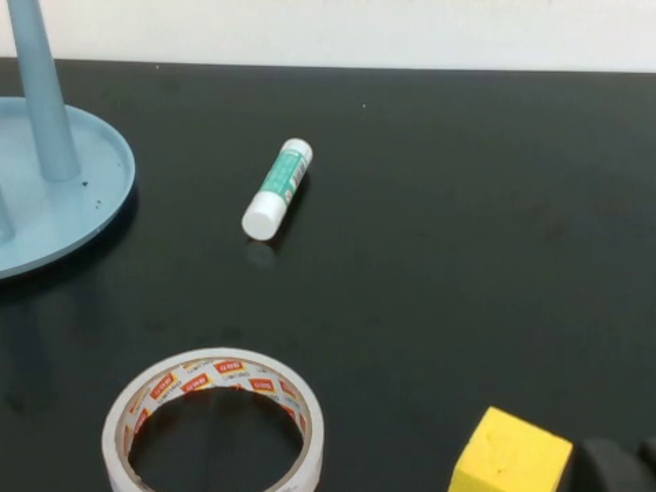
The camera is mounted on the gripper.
the spot at (169, 209) depth:
49.0 cm
camera range to the spot at (581, 234):
48.9 cm
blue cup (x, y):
Not in this picture
